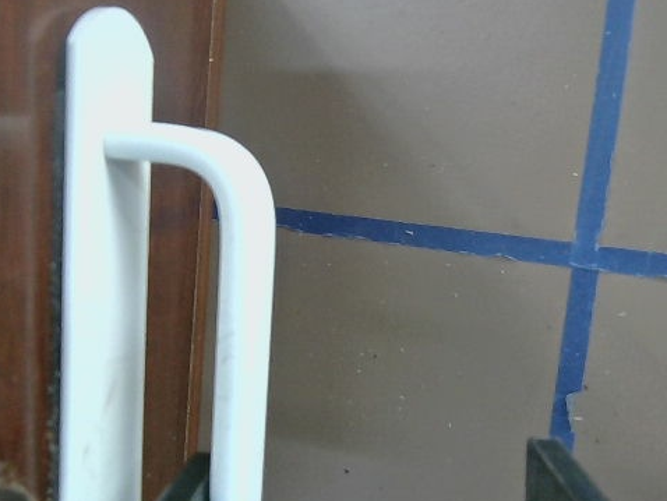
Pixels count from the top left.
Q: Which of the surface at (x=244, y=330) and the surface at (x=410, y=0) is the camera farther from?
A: surface at (x=410, y=0)
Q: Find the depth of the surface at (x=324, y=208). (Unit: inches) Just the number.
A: 10.9
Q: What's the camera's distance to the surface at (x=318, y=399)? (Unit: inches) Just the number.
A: 11.3
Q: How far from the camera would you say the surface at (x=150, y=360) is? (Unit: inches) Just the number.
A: 9.2
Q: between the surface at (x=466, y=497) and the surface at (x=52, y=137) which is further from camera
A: surface at (x=466, y=497)
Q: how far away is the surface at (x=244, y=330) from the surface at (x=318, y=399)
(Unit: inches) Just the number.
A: 6.5
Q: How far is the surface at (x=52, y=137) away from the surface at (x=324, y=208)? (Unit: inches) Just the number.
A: 6.3
